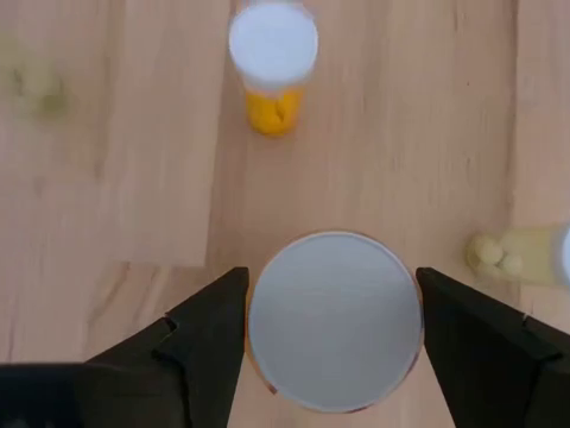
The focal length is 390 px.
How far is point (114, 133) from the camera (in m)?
0.168
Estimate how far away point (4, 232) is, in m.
0.160
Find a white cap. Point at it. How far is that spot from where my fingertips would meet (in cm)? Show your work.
Where the fingertips would meet: at (338, 283), depth ≈ 10.9 cm
White cap: at (272, 31), depth ≈ 11.2 cm
Forward = object depth - fingertip depth = 11.2 - 10.9 = 0.3 cm
Right of the fingertips ≈ -1.9 cm
Down from the fingertips ≈ -7.3 cm
Distance = √(forward² + right² + down²) = √(0.3² + (-1.9)² + (-7.3)²) = 7.5 cm
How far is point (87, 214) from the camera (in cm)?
16.4
